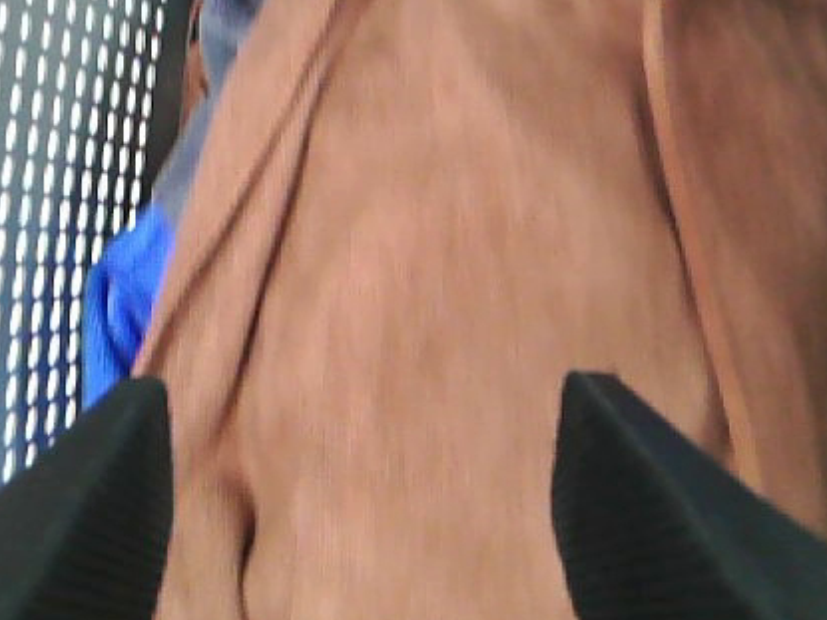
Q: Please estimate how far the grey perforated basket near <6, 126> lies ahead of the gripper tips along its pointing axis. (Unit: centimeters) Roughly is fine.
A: 16
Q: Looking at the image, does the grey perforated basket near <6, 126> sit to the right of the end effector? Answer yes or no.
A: No
